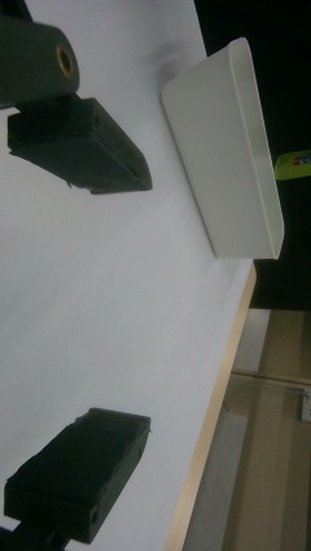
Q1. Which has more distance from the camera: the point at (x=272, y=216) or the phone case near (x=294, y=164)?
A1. the point at (x=272, y=216)

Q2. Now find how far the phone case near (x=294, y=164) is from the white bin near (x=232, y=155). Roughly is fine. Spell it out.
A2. three inches

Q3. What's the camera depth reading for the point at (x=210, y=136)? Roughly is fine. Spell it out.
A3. fourteen inches

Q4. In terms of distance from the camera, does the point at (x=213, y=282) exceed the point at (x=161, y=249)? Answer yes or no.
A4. yes

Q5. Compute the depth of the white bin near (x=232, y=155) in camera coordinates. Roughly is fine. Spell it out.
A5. fourteen inches

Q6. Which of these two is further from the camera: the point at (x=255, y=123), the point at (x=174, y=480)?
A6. the point at (x=255, y=123)

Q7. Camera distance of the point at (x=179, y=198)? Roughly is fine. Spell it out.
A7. fifteen inches

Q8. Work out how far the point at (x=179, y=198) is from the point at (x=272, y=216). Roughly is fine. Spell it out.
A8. seven inches

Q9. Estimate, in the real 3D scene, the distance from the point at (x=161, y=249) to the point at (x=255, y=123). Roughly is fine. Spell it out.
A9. nine inches

